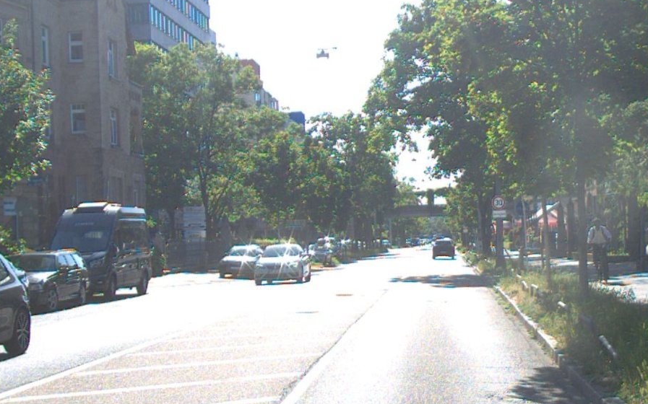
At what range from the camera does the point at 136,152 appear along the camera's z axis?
69306 mm

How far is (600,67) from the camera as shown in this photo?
63.3ft

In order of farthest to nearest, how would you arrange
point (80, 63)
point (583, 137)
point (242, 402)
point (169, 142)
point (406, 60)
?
point (169, 142)
point (80, 63)
point (406, 60)
point (583, 137)
point (242, 402)

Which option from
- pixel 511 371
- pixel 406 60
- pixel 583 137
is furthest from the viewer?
pixel 406 60

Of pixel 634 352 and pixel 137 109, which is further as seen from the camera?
pixel 137 109

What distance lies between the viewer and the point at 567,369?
1393 centimetres

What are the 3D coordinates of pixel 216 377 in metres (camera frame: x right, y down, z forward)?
(-1.21, 1.90, 13.24)

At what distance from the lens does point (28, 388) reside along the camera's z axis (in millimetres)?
12734

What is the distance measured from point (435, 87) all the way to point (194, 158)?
104 feet

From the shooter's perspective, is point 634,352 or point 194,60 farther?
point 194,60

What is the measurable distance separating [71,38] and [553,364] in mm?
50857

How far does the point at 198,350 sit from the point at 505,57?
23.5 feet

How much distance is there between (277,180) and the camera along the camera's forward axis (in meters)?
66.3

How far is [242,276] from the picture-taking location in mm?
56381

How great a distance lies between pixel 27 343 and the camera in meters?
17.5

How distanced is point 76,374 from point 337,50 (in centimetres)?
3171

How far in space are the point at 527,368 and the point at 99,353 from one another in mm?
6272

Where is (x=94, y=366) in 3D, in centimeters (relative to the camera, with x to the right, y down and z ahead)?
(-286, 198, 1484)

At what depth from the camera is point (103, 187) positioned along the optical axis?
6118 centimetres

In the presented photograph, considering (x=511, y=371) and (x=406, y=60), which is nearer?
(x=511, y=371)

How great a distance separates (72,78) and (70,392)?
167 ft

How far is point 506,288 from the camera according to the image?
99.0ft

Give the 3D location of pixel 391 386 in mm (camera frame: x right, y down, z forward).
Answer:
(719, 1876, 12377)
